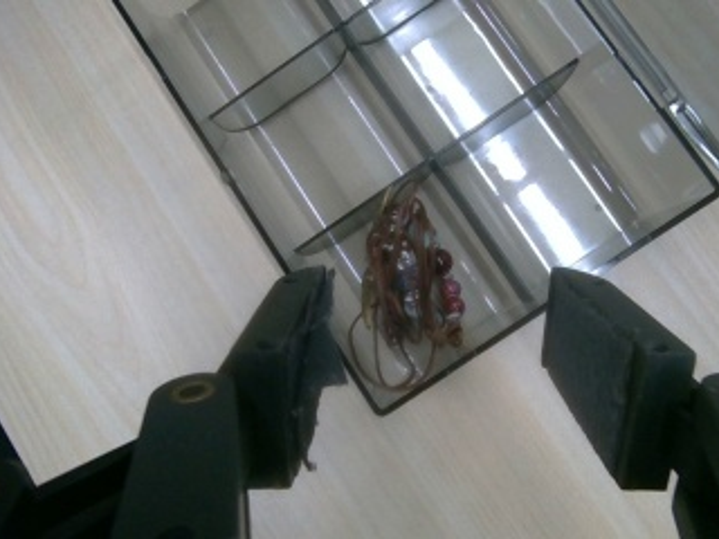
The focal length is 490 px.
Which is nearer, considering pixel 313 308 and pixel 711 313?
pixel 313 308

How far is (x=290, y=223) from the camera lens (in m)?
0.203

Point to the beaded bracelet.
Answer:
(405, 295)

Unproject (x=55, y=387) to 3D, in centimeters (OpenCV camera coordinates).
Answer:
(-13.0, 5.1, 21.7)

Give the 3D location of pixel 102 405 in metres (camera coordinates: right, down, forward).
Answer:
(-0.109, 0.058, 0.213)

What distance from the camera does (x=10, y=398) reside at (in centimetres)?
22.0

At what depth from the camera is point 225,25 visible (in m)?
0.211

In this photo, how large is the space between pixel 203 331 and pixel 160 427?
151 millimetres

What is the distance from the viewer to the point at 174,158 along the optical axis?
21.2 centimetres

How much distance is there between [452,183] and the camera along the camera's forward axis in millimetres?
193

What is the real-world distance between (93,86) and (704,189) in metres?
0.257

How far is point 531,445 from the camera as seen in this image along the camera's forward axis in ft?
0.608

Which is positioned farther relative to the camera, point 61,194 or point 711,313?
point 61,194

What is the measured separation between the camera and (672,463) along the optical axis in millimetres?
68

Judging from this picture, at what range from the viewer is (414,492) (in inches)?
7.52

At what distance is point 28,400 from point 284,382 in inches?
7.90

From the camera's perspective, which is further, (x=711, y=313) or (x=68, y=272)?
(x=68, y=272)

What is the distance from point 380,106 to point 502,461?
14.9 cm
